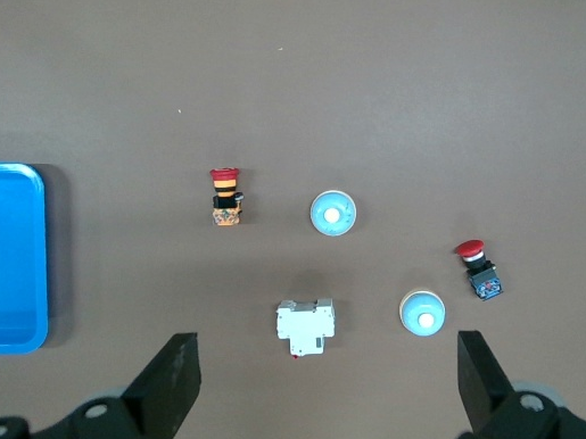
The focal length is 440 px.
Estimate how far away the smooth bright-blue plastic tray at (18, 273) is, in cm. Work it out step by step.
Actual size: about 26.3 cm
Edges: (18, 164), (18, 353)
Size in pixels = 353 - 164 = 189 px
Depth = focal length * actual size / size in pixels = 440 * 26.3 / 189 = 61.2 cm
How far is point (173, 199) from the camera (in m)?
0.625
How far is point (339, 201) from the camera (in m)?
0.592
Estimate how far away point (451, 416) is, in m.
0.644
